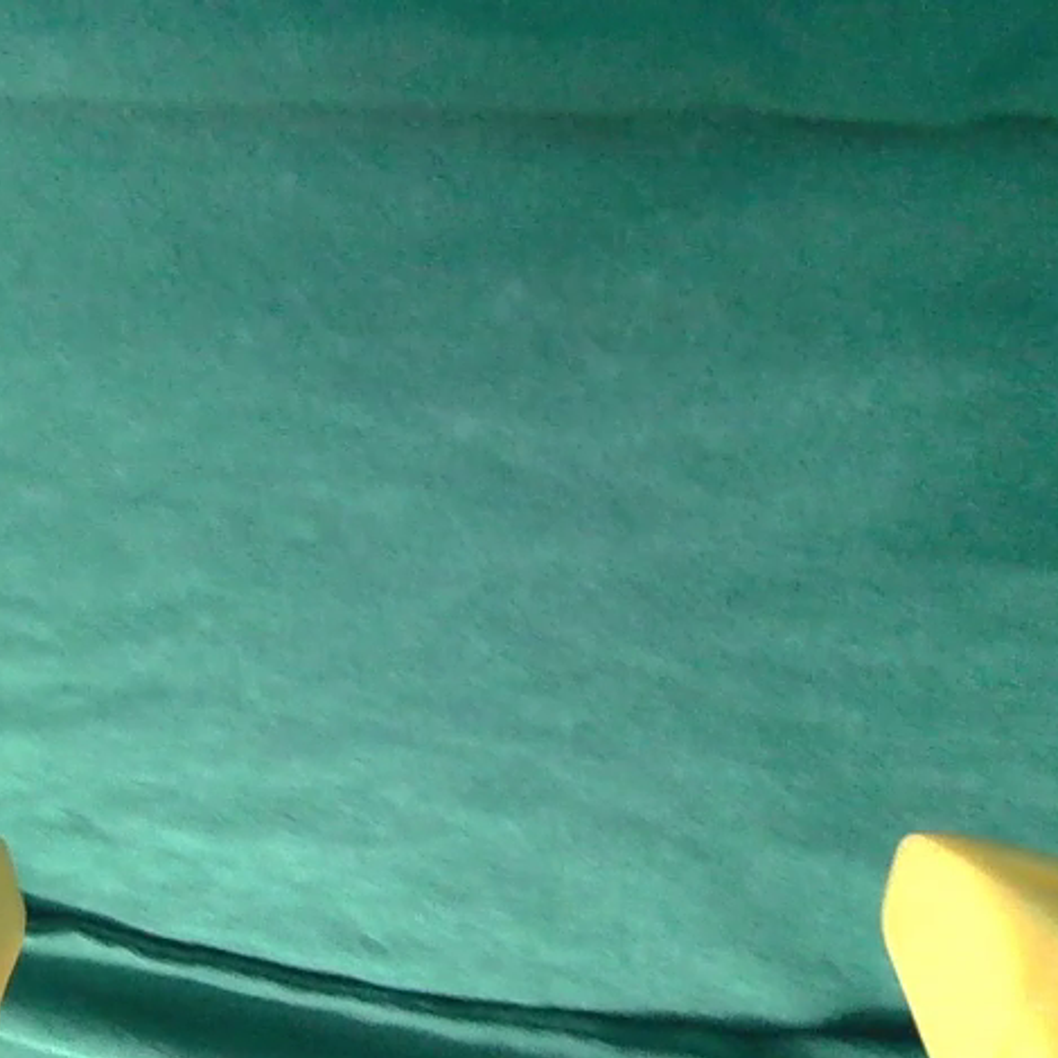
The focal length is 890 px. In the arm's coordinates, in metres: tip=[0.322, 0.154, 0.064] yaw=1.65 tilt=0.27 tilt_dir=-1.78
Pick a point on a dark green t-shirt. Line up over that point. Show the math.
Dark green t-shirt: at (456, 452)
Spot straight below the gripper: (529, 651)
Gap right in the picture: about -0.012 m
Gap up in the picture: about 0.032 m
Picture right, in the arm's axes = (cos(yaw), sin(yaw)) = (cos(1.65), sin(1.65)) = (-0.079, 0.997)
Picture up, in the arm's axes = (-sin(yaw), cos(yaw)) = (-0.997, -0.079)
Move = gap right * picture right + gap up * picture up = -0.012 * (-0.079, 0.997) + 0.032 * (-0.997, -0.079) = (-0.031, -0.014) m
Target = tip + move = (0.322, 0.154) + (-0.031, -0.014) = (0.291, 0.140) m
Length of the move = sqrt((-0.031)^2 + (-0.014)^2) = 0.034 m
Lined up before moving (within 0.02 m)? 0.034 >= 0.02, so no
